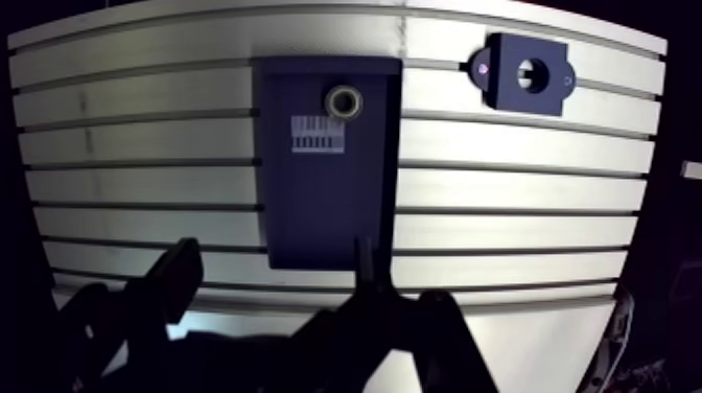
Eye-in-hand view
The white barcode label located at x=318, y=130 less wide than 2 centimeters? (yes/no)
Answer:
No.
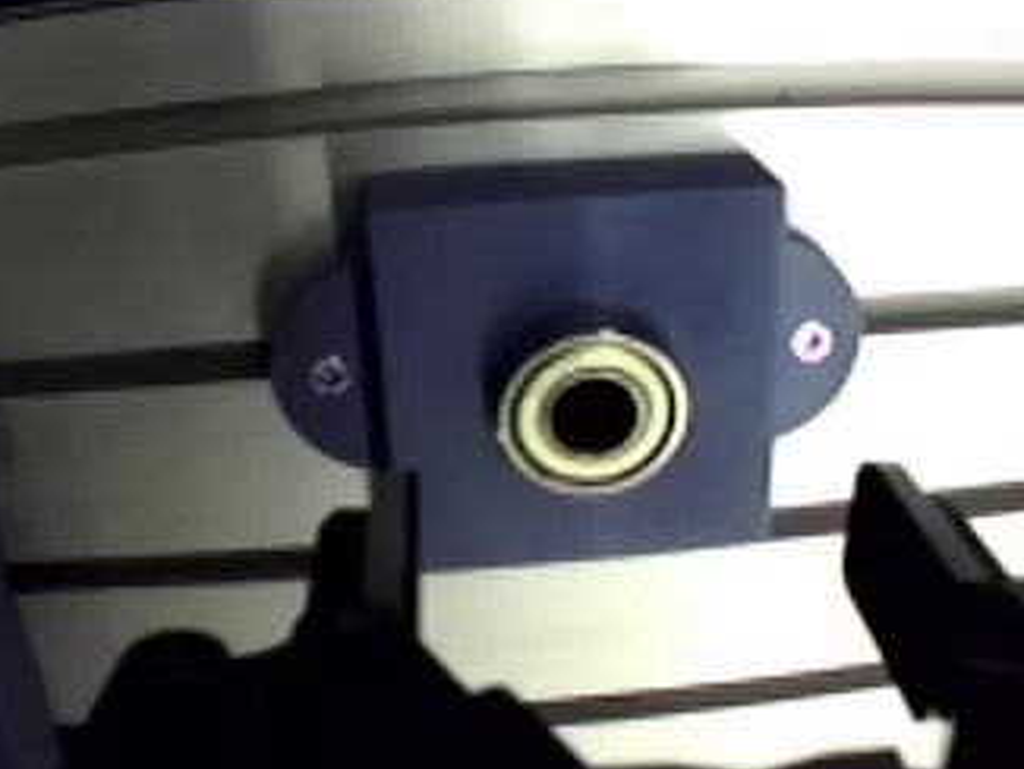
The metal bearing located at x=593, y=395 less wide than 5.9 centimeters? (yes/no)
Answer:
Yes.
